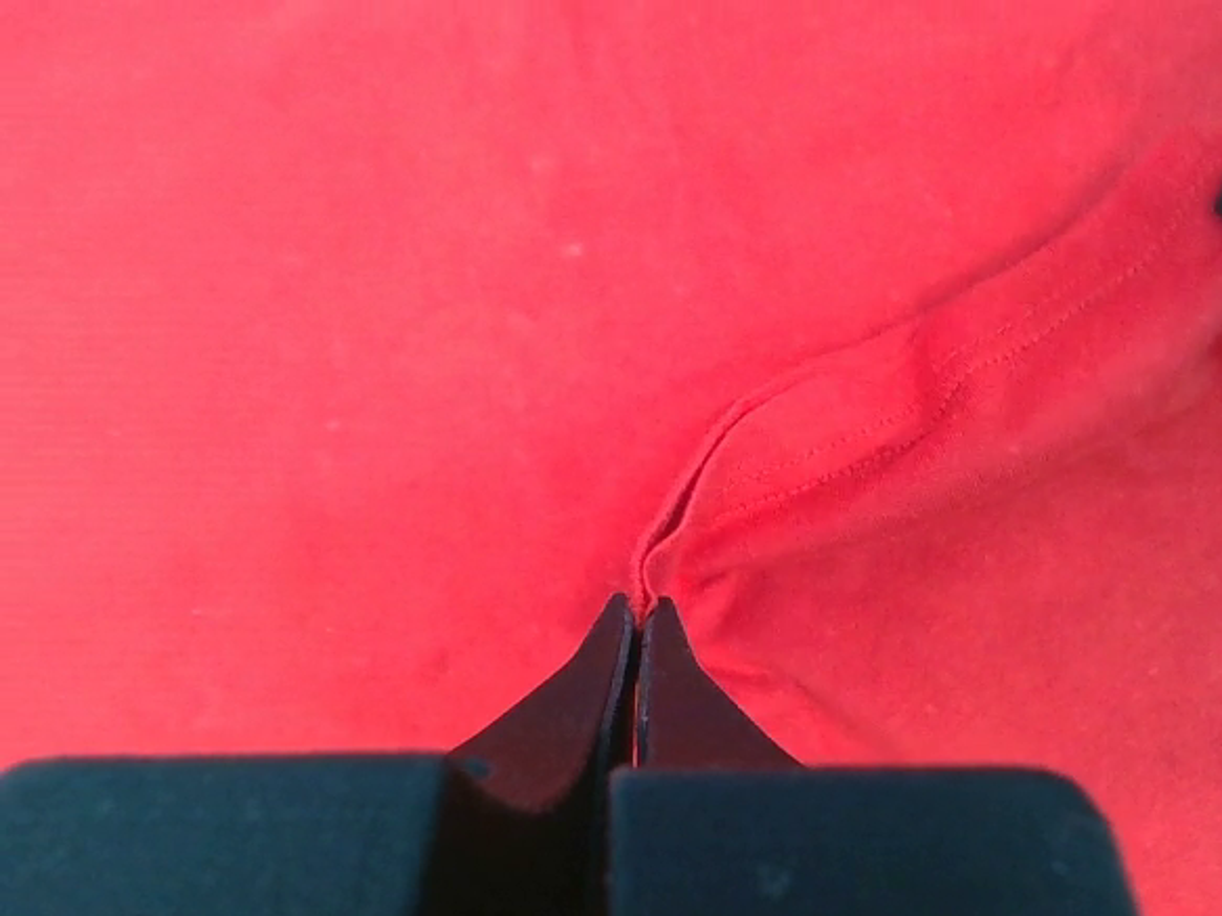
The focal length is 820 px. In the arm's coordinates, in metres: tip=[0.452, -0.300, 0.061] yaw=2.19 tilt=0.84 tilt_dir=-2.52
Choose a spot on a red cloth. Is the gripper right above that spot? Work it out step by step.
Red cloth: pixel (845, 325)
Going straight down, the gripper lands at: (647, 594)
Error right in the picture ~ 0.043 m
Error up in the picture ~ 0.059 m
Picture right, in the arm's axes = (cos(yaw), sin(yaw)) = (cos(2.19), sin(2.19)) = (-0.580, 0.814)
Picture up, in the arm's axes = (-sin(yaw), cos(yaw)) = (-0.814, -0.580)
Move = error right * picture right + error up * picture up = 0.043 * (-0.580, 0.814) + 0.059 * (-0.814, -0.580) = (-0.073, 0.001) m
Goal = tip + move = (0.452, -0.300) + (-0.073, 0.001) = (0.379, -0.299) m
Distance to move = sqrt((-0.073)**2 + 0.001**2) = 0.073 m
Lined up (within 0.02 m)? 0.073 >= 0.02, so no
